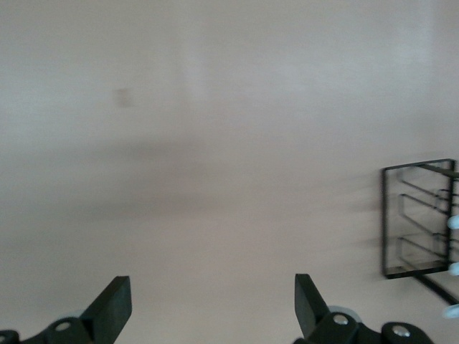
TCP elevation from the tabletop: 329 mm
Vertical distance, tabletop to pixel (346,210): 0 mm
